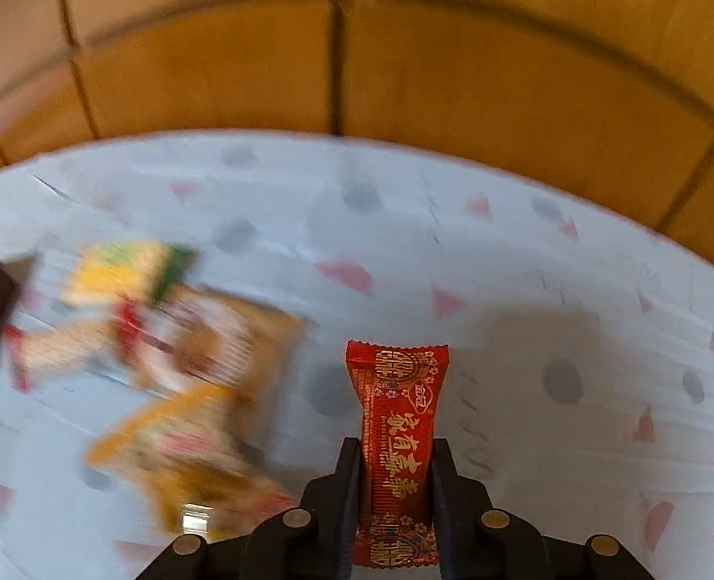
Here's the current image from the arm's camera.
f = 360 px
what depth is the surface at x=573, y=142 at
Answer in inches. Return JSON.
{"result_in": 11.8}
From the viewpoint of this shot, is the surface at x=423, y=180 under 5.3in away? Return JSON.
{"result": false}
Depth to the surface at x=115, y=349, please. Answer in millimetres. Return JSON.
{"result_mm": 174}
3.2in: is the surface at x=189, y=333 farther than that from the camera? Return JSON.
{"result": true}
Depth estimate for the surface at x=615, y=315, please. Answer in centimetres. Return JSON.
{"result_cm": 23.1}
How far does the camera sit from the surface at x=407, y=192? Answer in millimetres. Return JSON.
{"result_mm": 296}
